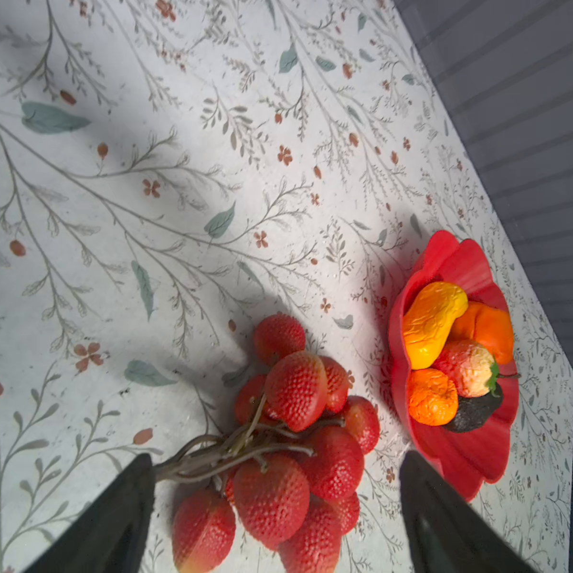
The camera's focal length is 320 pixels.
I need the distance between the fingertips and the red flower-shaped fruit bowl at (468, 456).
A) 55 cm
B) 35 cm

B)

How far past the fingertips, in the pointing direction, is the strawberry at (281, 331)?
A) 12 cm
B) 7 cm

A)

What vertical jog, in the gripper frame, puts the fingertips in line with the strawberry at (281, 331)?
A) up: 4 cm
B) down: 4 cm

B)

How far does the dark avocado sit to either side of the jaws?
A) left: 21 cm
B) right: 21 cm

B)

